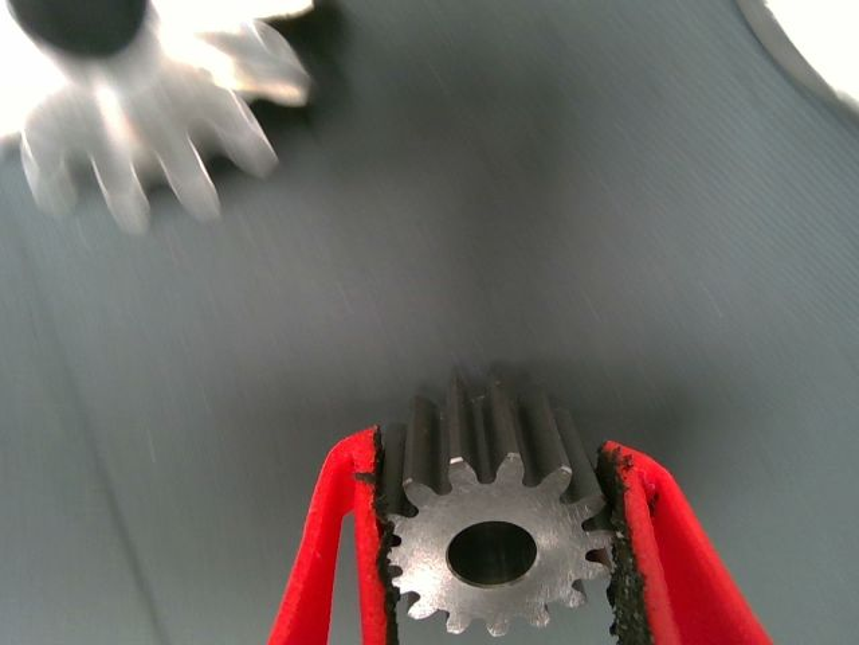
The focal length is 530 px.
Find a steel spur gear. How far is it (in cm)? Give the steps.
Position in the image: (493, 473)
Endpoints: (386, 513), (602, 496)
Span in pixels = √((602 - 386)² + (513 - 496)²) = 217 px
True span ≈ 3.3 cm
Distance = focal length × true span / span in pixels = 530 × 3.3 / 217 = 8.1 cm
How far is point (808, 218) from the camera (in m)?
0.102
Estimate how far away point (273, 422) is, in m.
0.119
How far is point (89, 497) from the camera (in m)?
0.127
